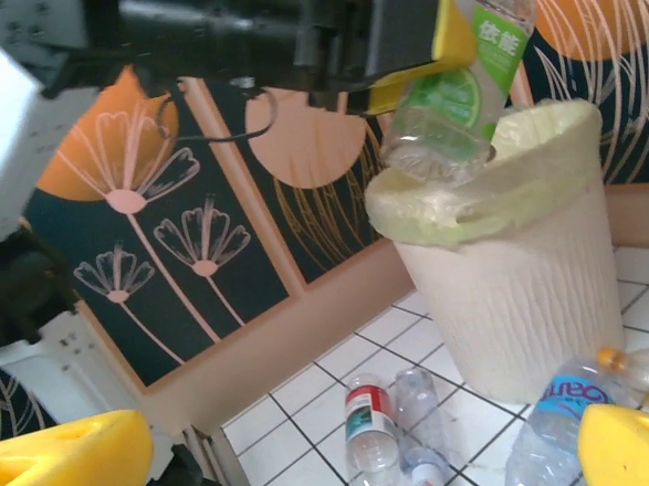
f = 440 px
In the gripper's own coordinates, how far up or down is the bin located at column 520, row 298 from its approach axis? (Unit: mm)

156 mm down

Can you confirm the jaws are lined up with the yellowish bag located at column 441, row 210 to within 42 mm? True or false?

false

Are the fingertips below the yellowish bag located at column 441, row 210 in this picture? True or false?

true

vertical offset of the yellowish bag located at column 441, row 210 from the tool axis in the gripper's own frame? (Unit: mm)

61 mm down

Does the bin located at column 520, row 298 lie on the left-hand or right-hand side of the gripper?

right

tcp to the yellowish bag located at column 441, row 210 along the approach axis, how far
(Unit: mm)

325 mm

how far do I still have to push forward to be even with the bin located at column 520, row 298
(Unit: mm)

324 mm

